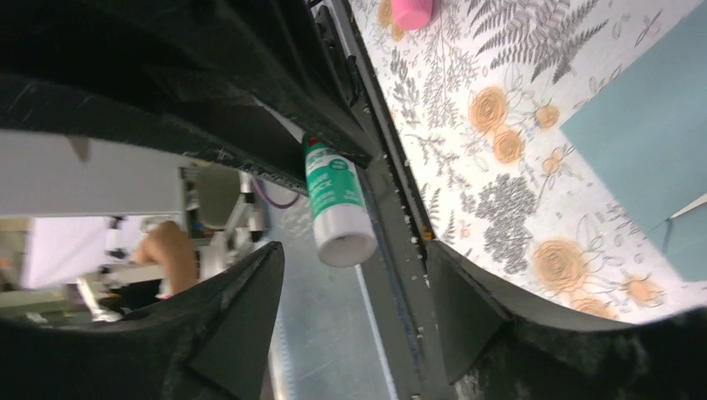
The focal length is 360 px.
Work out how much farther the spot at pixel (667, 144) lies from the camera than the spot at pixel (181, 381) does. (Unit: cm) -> ~15.2 centimeters
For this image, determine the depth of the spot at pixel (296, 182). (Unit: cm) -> ~14.6 centimeters
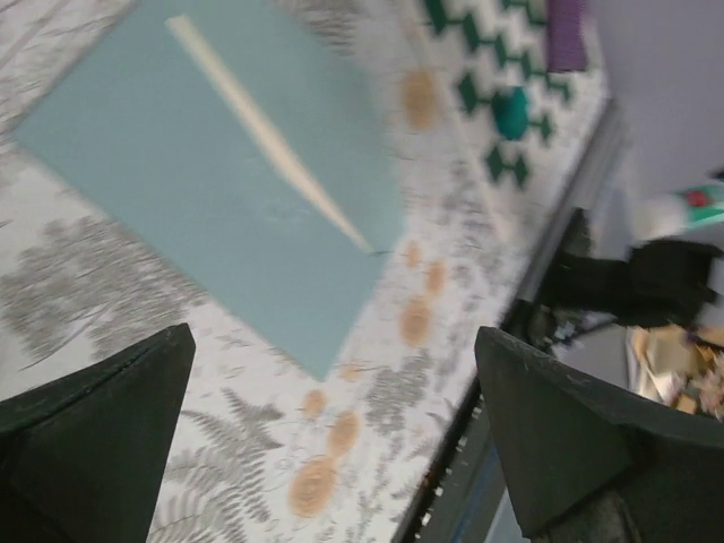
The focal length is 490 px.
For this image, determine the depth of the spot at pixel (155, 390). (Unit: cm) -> ~11.8 centimeters
